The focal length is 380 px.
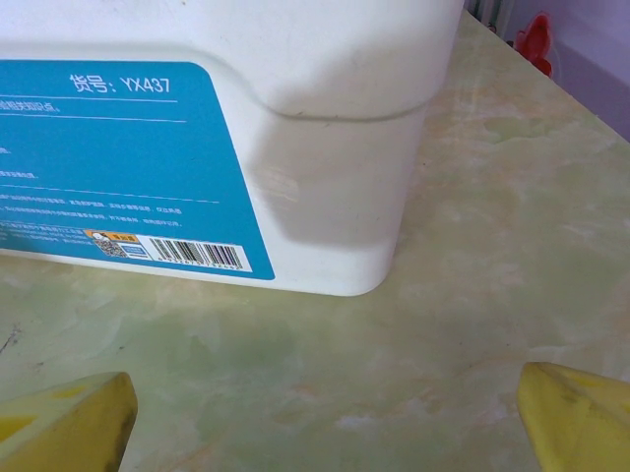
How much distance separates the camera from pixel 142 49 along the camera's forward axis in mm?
89

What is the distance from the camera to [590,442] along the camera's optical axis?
70mm

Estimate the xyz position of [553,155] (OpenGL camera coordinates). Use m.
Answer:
(0.148, 0.051, -0.238)

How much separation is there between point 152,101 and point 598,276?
7.94 inches

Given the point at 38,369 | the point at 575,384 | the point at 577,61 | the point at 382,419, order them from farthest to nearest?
the point at 577,61
the point at 38,369
the point at 382,419
the point at 575,384

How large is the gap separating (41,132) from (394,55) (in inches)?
4.40

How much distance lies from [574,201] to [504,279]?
7.3 cm

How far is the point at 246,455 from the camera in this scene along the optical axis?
0.14 m

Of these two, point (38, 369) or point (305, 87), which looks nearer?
point (305, 87)

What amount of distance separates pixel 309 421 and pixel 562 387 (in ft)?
0.32

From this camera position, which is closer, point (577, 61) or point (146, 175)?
point (146, 175)

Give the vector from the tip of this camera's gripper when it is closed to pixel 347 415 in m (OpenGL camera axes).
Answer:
(0.010, -0.033, -0.056)

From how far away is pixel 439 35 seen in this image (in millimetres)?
82

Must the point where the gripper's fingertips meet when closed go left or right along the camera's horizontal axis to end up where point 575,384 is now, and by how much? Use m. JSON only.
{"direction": "right", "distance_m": 0.050}

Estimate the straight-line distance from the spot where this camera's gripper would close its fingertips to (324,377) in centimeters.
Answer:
7.0

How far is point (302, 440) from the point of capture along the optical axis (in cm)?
14.4

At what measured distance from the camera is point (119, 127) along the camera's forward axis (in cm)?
11.3

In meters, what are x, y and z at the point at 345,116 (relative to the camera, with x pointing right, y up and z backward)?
(0.007, 0.030, -0.096)

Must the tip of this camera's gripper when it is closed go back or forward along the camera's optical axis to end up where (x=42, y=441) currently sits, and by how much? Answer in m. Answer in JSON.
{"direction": "back", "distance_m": 0.027}

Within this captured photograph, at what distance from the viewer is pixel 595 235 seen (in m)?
0.20

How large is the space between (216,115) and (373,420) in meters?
0.12

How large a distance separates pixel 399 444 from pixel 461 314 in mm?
63

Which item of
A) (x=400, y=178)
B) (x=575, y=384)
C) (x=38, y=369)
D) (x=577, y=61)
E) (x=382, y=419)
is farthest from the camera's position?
(x=577, y=61)

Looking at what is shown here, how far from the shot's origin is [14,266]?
21.0cm

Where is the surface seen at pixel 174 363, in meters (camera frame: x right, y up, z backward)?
(-0.063, -0.056, -0.167)

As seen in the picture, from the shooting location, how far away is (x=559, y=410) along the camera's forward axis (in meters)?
0.08

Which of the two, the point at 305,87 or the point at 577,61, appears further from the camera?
the point at 577,61
